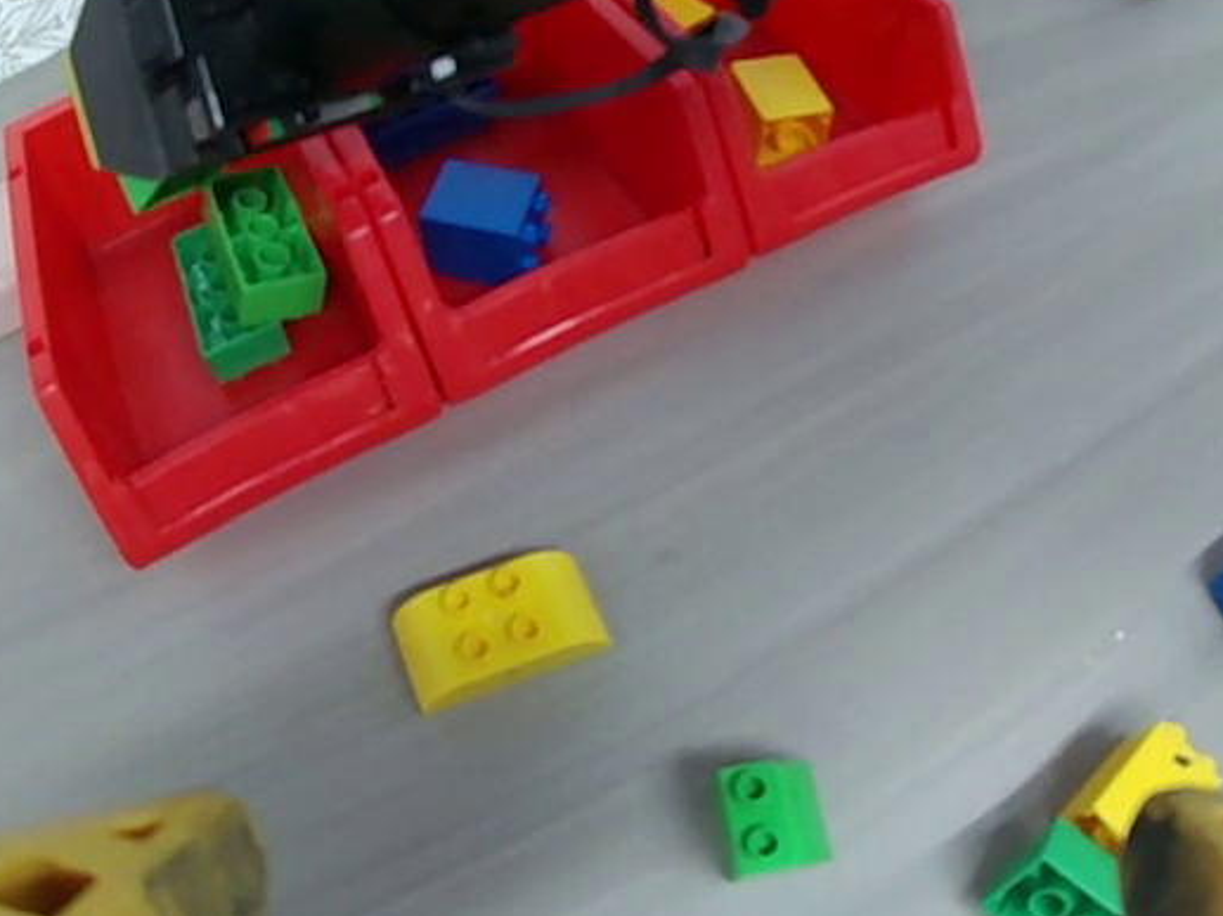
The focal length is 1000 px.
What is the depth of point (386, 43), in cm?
19.4
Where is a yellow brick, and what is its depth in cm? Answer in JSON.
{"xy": [1155, 760], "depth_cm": 25.7}
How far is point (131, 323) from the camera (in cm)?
35.7
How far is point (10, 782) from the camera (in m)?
0.258
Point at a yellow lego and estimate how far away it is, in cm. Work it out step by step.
Pixel: (512, 621)
Opposite edges: (406, 660), (590, 592)
Span in pixels = sqrt((590 - 406)^2 + (660 - 592)^2) = 196 px
Real span: about 6.1 cm
Depth = focal length * real span / span in pixels = 1000 * 6.1 / 196 = 31.1 cm
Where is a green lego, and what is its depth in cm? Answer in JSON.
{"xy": [1056, 900], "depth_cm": 24.6}
